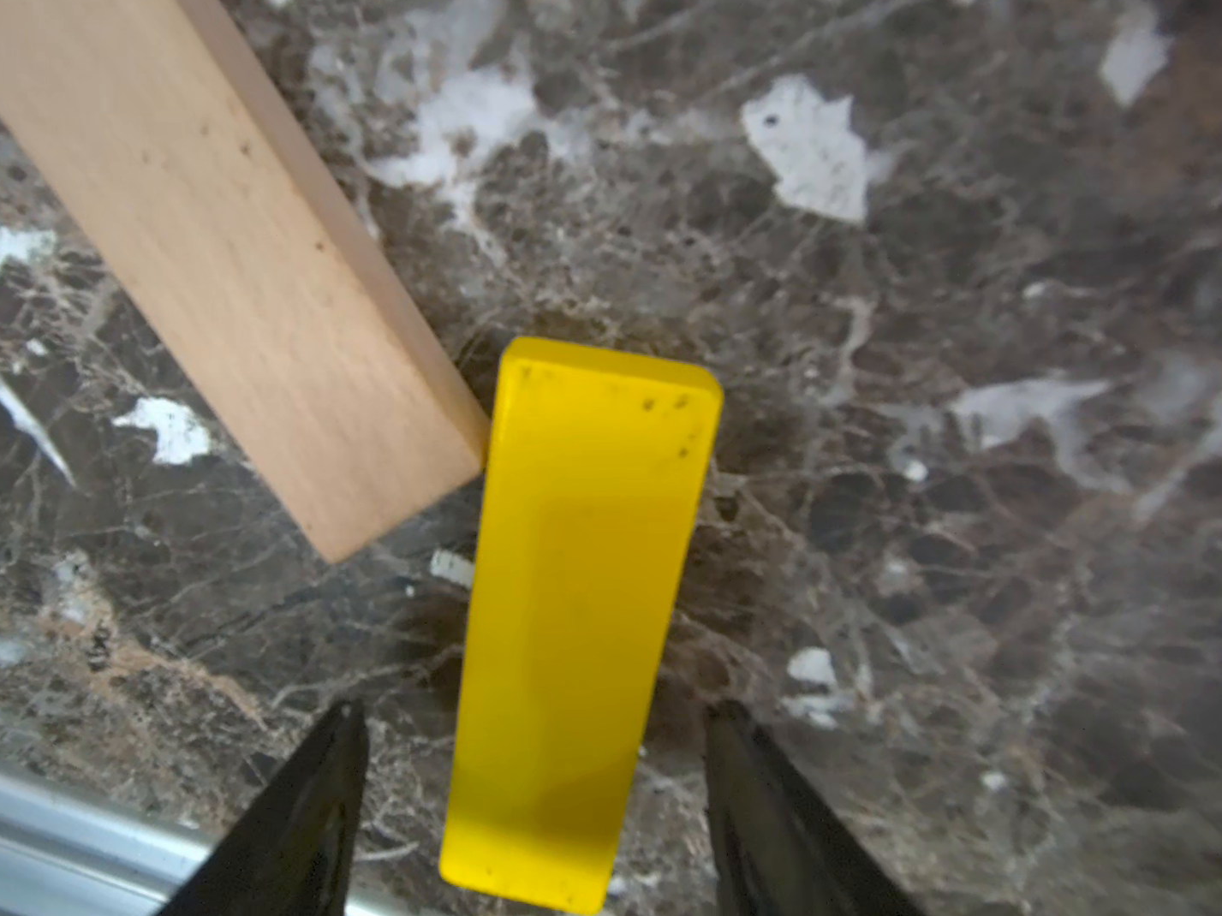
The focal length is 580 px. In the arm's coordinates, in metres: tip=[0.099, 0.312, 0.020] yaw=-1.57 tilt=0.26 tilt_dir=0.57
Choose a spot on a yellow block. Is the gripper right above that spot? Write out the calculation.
Yellow block: at (582, 603)
Where the gripper would land: (535, 735)
Gap right in the picture ≈ 0.008 m
Gap up in the picture ≈ 0.025 m
Picture right, in the arm's axes = (cos(yaw), sin(yaw)) = (cos(-1.57), sin(-1.57)) = (0.001, -1.000)
Picture up, in the arm's axes = (-sin(yaw), cos(yaw)) = (1.000, 0.001)
Move = gap right * picture right + gap up * picture up = 0.008 * (0.001, -1.000) + 0.025 * (1.000, 0.001) = (0.025, -0.008) m
Goal = tip + move = (0.099, 0.312) + (0.025, -0.008) = (0.124, 0.304) m
Length of the move = sqrt(0.025^2 + (-0.008)^2) = 0.026 m
Lined up (within 0.02 m)? 0.026 >= 0.02, so no
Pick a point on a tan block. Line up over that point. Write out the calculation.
Tan block: at (187, 220)
Where the gripper would land: (535, 735)
Gap right in the picture ≈ -0.047 m
Gap up in the picture ≈ 0.075 m
Picture right, in the arm's axes = (cos(yaw), sin(yaw)) = (cos(-1.57), sin(-1.57)) = (0.001, -1.000)
Picture up, in the arm's axes = (-sin(yaw), cos(yaw)) = (1.000, 0.001)
Move = gap right * picture right + gap up * picture up = -0.047 * (0.001, -1.000) + 0.075 * (1.000, 0.001) = (0.075, 0.047) m
Goal = tip + move = (0.099, 0.312) + (0.075, 0.047) = (0.174, 0.359) m
Length of the move = sqrt(0.075^2 + 0.047^2) = 0.089 m
Lined up before the move (within 0.02 m)? 0.089 >= 0.02, so no
